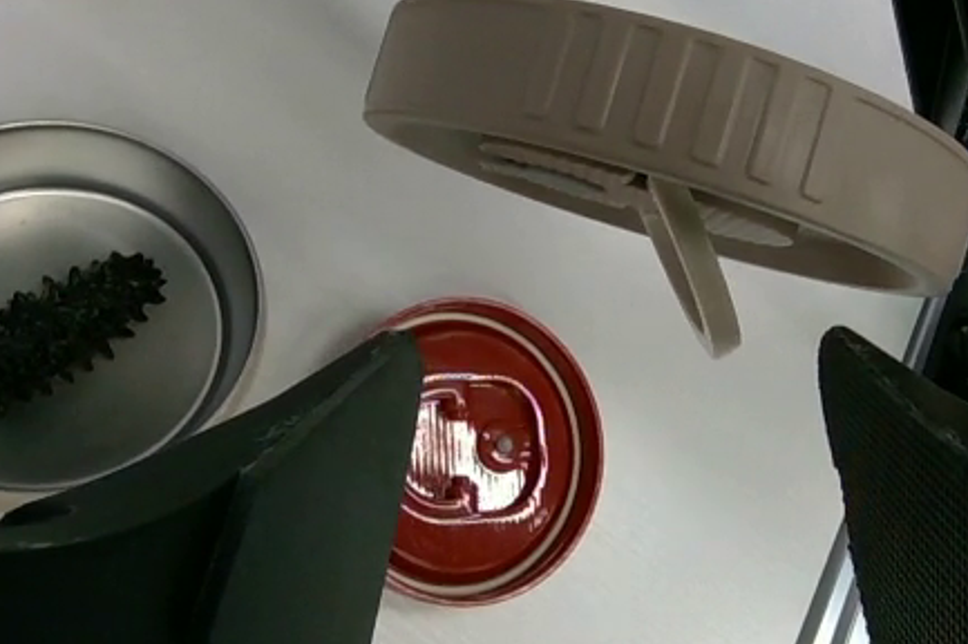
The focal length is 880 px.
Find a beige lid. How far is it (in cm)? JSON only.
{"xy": [691, 137], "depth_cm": 11.8}
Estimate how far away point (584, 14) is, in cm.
12.1
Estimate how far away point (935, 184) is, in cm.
13.1
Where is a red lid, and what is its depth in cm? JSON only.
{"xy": [508, 455], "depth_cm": 35.4}
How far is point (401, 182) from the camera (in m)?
0.371
